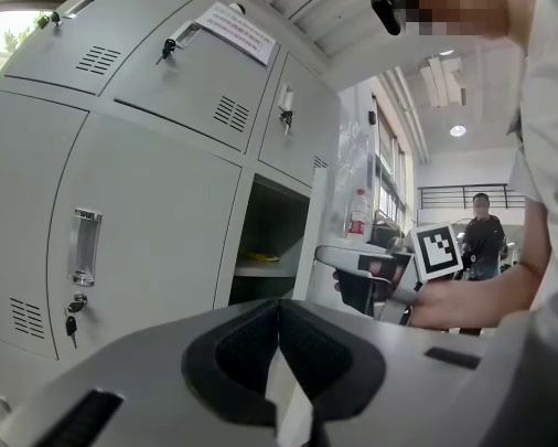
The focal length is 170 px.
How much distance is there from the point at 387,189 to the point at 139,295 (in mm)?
4137

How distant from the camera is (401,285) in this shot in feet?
0.52

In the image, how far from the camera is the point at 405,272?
0.16 metres

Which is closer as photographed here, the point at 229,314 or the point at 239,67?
the point at 229,314

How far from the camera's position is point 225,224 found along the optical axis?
300mm

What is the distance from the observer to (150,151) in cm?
21.0

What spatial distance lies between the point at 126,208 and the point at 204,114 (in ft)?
0.70

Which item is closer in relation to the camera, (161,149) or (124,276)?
(124,276)

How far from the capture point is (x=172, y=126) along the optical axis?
22.7 centimetres

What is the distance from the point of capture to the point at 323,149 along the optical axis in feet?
1.61

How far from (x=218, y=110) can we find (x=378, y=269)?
0.38m

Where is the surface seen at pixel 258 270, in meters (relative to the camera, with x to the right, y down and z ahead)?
(-0.051, 0.121, 0.412)

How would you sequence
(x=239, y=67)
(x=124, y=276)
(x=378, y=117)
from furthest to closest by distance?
(x=378, y=117) → (x=239, y=67) → (x=124, y=276)

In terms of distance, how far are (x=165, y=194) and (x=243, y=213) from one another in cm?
14.4

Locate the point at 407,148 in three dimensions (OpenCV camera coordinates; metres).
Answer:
(4.192, -2.428, 4.376)

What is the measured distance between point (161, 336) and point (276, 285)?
2.027ft

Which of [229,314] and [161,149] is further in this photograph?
[161,149]

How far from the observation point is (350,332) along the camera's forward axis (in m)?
0.06

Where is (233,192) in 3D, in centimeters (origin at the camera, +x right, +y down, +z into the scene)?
(-8.7, -5.9, 30.8)

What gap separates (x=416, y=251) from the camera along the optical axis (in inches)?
6.53

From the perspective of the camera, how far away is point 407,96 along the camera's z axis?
2.90 m

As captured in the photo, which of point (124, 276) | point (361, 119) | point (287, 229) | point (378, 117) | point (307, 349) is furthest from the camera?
point (378, 117)

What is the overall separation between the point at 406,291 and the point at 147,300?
0.36m
